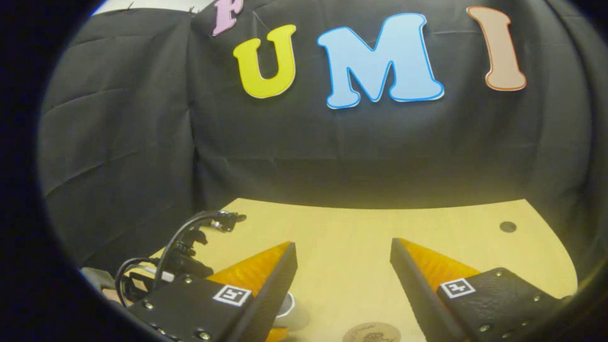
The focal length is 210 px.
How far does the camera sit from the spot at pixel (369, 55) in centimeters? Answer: ~46.5 centimeters.
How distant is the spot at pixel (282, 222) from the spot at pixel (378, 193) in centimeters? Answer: ~32.6 centimeters.
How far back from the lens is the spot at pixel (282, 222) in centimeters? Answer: ~61.7 centimeters.
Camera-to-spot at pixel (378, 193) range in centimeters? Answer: ~61.8 centimeters.
